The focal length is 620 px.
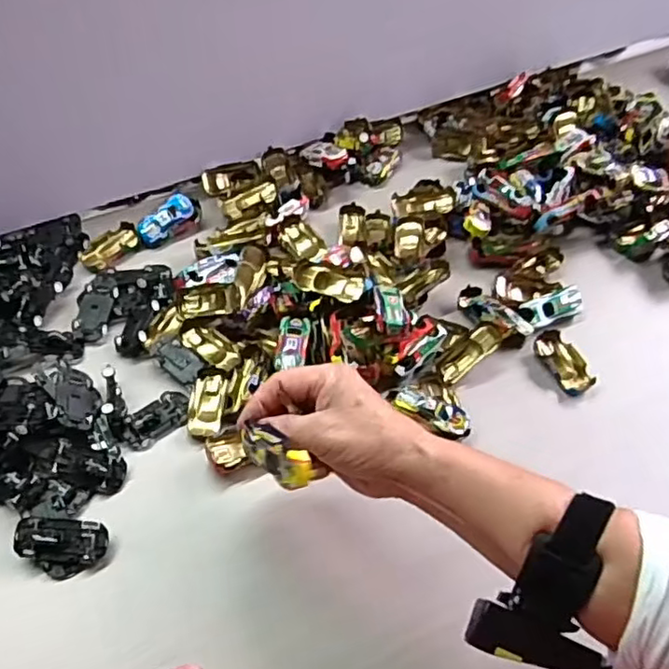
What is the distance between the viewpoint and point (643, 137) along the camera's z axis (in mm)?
757

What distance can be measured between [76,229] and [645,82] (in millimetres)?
771

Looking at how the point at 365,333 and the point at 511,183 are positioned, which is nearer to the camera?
the point at 365,333

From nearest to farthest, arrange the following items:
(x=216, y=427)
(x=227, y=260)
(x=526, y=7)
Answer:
(x=216, y=427)
(x=227, y=260)
(x=526, y=7)

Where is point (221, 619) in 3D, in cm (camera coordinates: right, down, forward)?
(-8.2, 20.2, 40.4)

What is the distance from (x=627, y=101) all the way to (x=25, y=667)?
33.68 inches

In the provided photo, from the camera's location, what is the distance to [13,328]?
0.529 m

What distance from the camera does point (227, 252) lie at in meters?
0.609

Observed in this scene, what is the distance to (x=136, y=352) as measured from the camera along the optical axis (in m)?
0.546

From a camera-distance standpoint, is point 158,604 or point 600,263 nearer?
point 158,604

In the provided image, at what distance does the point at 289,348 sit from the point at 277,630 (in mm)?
230

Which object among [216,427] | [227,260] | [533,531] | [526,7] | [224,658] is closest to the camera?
[533,531]

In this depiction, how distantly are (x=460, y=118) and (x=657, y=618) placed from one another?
2.069 feet

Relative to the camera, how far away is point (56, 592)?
396mm

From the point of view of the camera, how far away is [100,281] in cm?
57.1

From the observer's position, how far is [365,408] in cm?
38.4

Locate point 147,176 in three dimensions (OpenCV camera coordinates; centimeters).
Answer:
(-20.4, -16.2, 68.6)

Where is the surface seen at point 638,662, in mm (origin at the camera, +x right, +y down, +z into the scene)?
(162, 177, 322)

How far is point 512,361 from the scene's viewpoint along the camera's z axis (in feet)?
1.912

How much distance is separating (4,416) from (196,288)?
20.2 cm

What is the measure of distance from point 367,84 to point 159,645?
0.654 metres

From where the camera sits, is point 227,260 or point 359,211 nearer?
point 227,260

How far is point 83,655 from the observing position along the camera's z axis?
37.4 centimetres
